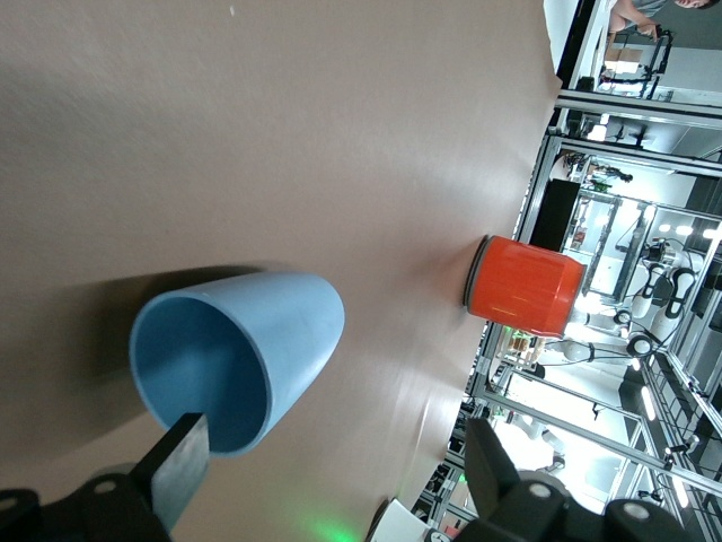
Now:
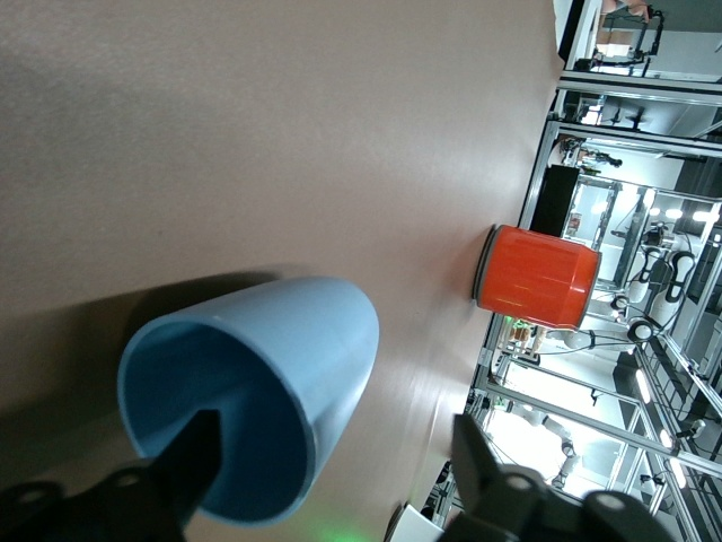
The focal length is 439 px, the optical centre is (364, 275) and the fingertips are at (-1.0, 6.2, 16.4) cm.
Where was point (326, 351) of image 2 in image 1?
[290, 329]
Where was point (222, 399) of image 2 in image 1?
[211, 361]
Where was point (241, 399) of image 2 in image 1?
[225, 361]
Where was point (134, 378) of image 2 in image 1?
[144, 341]
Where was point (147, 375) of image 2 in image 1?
[153, 339]
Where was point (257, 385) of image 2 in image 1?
[237, 351]
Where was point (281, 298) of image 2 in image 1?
[259, 285]
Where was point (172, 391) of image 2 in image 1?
[171, 355]
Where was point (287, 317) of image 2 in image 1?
[261, 300]
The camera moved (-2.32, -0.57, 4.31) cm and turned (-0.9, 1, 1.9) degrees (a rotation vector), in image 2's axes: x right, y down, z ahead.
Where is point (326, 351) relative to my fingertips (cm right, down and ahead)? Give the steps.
Same point in image 1: (290, 329)
Lens distortion: small
With the camera's turn undone = (290, 329) rotated by (0.9, -1, -1.9) degrees = (284, 325)
Parallax in x = 284 − 326 = -42 px
Pixels from centre = 284 − 364 = -80 px
Depth = (focal length × move right − pixels from centre × move ahead) / parallax = (439 × (-2.32) − (-80) × 4.31) / (-42) = (-1018.48 − (-344.8)) / (-42) = -673.68 / (-42) = 16.0 cm
Right of the camera = (x − centre x) × depth / focal length = (326 − 364) × 16.0 / 439 = -1.4 cm
Down from the camera = (y − centre y) × depth / focal length = (351 − 275) × 16.0 / 439 = 2.8 cm
From the fingertips = (right, down, depth) − fingertips = (-1.4, 2.8, 16.0) − (-1.0, 6.2, 16.4) = (-0.4, -3.4, -0.4) cm
Would closing now pinch that exact spot? no
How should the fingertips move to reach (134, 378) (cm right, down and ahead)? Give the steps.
Same point in image 1: (144, 341)
Lens distortion: small
With the camera's turn undone = (144, 341) rotated by (0.9, -1, -1.9) degrees = (137, 342)
Parallax in y = 342 − 378 = -36 px
Pixels from centre = 342 − 275 = 67 px
Depth = (focal length × move down − pixels from centre × move ahead) / parallax = (439 × (-0.57) − 67 × 4.31) / (-36) = (-250.23 − 288.77) / (-36) = -539 / (-36) = 15.0 cm
Right of the camera = (x − centre x) × depth / focal length = (134 − 364) × 15.0 / 439 = -7.9 cm
Down from the camera = (y − centre y) × depth / focal length = (378 − 275) × 15.0 / 439 = 3.5 cm
From the fingertips = (right, down, depth) − fingertips = (-7.9, 3.5, 15.0) − (-1.0, 6.2, 16.4) = (-6.9, -2.7, -1.4) cm
Would closing now pinch that exact spot? no
